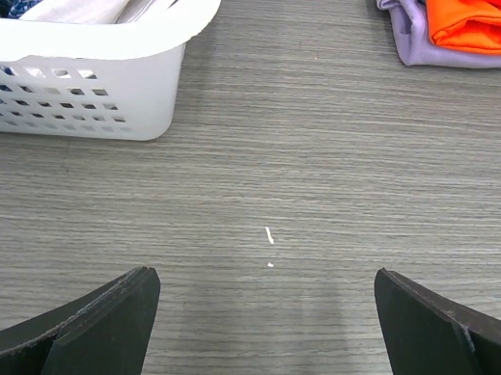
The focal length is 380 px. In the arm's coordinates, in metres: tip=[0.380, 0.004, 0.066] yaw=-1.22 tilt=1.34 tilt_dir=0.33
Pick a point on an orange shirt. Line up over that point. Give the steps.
Orange shirt: at (479, 26)
Where the gripper would land: (261, 313)
Offset right in the image ≈ 0.141 m
Offset up in the image ≈ 0.182 m
Image right, in the arm's axes = (cos(yaw), sin(yaw)) = (cos(-1.22), sin(-1.22)) = (0.344, -0.939)
Image up, in the arm's axes = (-sin(yaw), cos(yaw)) = (0.939, 0.344)
Move = offset right * image right + offset up * image up = 0.141 * (0.344, -0.939) + 0.182 * (0.939, 0.344) = (0.219, -0.070) m
Goal = tip + move = (0.380, 0.004) + (0.219, -0.070) = (0.599, -0.066) m
Length of the move = sqrt(0.219^2 + (-0.070)^2) = 0.230 m
Lined up already (within 0.02 m)? 0.230 >= 0.02, so no
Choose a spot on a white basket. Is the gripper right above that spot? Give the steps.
White basket: at (41, 77)
Where the gripper would land: (261, 313)
Offset right in the image ≈ -0.098 m
Offset up in the image ≈ 0.082 m
Image right, in the arm's axes = (cos(yaw), sin(yaw)) = (cos(-1.22), sin(-1.22)) = (0.344, -0.939)
Image up, in the arm's axes = (-sin(yaw), cos(yaw)) = (0.939, 0.344)
Move = offset right * image right + offset up * image up = -0.098 * (0.344, -0.939) + 0.082 * (0.939, 0.344) = (0.043, 0.120) m
Goal = tip + move = (0.380, 0.004) + (0.043, 0.120) = (0.423, 0.124) m
Length of the move = sqrt(0.043^2 + 0.120^2) = 0.127 m
Lined up (within 0.02 m)? 0.127 >= 0.02, so no
